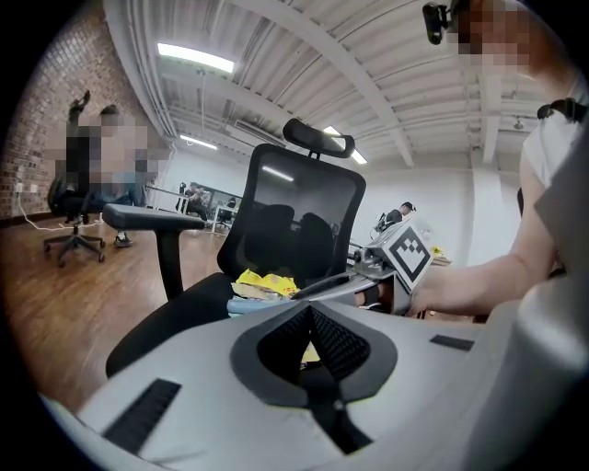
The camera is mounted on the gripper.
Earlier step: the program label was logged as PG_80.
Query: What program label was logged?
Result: The logged program label was PG_80.
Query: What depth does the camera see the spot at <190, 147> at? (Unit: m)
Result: 3.19
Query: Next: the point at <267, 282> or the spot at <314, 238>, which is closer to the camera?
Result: point at <267, 282>
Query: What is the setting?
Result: It is a large indoor room with a wooden floor, a brick wall and a white ceiling with strip lights.
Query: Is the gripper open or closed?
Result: The gripper's jaws look open, with a gap between them.
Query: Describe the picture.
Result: A wide-angle view past a gripper shows a black mesh office chair with a crumpled yellow item on its seat, a second gripper-like device with a square black-and-white marker, and several people in a large room.
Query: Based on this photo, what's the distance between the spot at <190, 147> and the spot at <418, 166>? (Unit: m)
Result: 6.22
